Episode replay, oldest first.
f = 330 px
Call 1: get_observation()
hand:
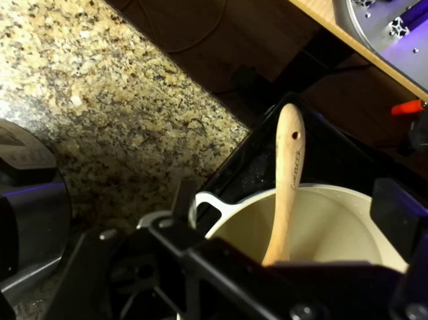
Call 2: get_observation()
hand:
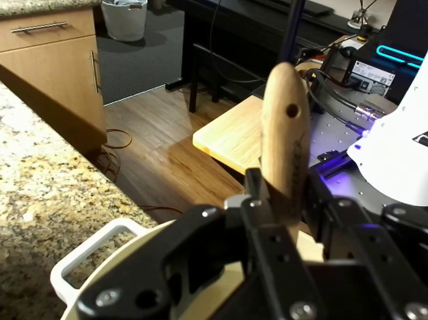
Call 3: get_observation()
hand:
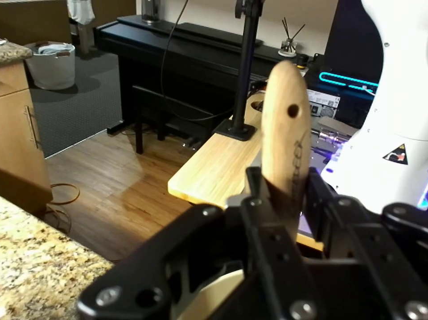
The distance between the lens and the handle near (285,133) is 14.3 centimeters.
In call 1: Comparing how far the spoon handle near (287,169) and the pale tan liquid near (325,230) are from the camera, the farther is the pale tan liquid.
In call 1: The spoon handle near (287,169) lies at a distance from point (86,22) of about 36.7 centimeters.
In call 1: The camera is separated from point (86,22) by 46.0 centimeters.
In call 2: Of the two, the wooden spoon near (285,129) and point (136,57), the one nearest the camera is the wooden spoon near (285,129).
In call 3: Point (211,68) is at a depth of 169.0 centimeters.
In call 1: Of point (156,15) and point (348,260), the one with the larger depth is point (156,15).
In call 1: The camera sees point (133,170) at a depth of 46.3 centimeters.
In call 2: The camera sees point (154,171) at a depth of 181.5 centimeters.
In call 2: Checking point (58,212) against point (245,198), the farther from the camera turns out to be point (58,212).
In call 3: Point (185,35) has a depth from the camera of 199.4 centimeters.
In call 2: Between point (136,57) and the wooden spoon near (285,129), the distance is 287.8 centimeters.
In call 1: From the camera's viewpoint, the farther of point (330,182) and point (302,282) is point (330,182).
